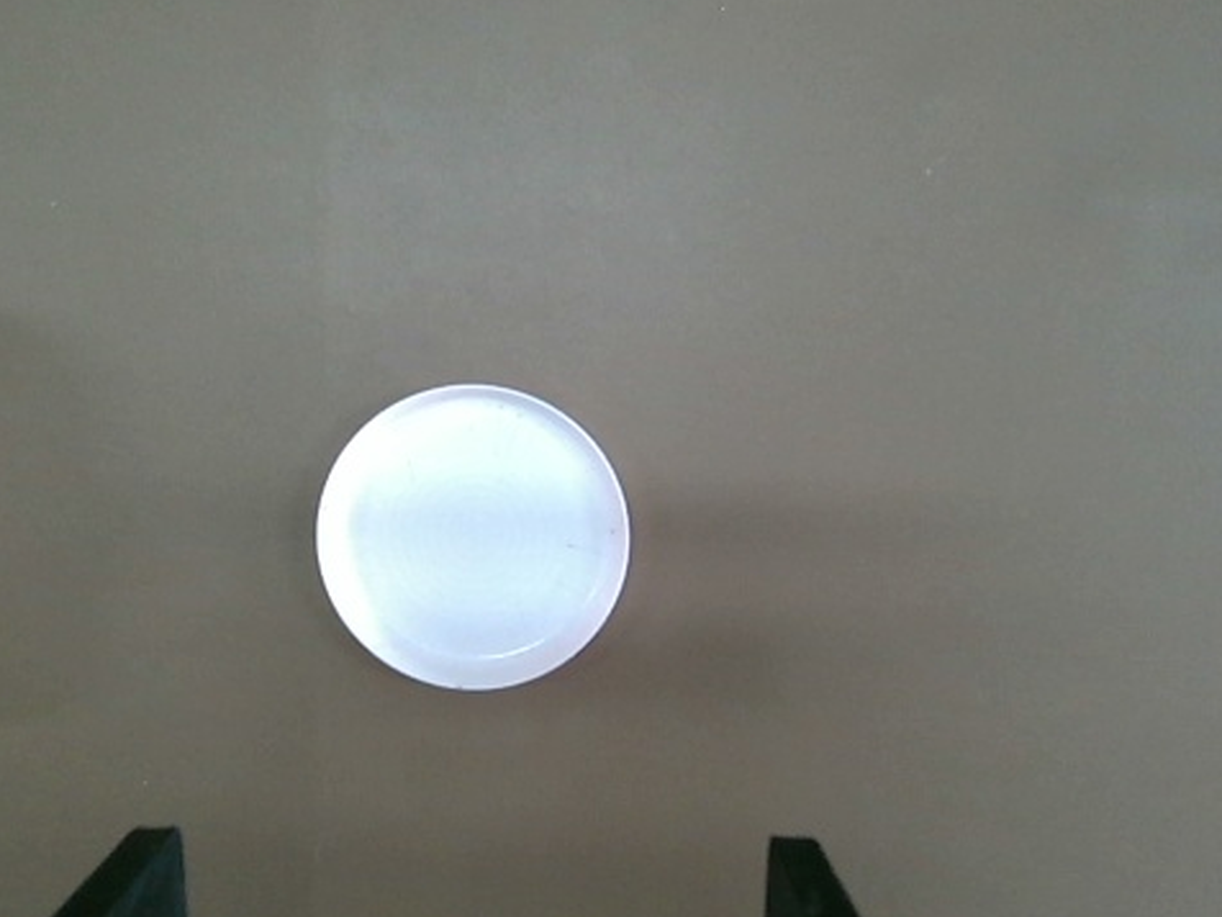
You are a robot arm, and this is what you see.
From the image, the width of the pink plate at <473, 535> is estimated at 18.6 centimetres.
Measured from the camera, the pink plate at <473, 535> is 60.6 centimetres away.
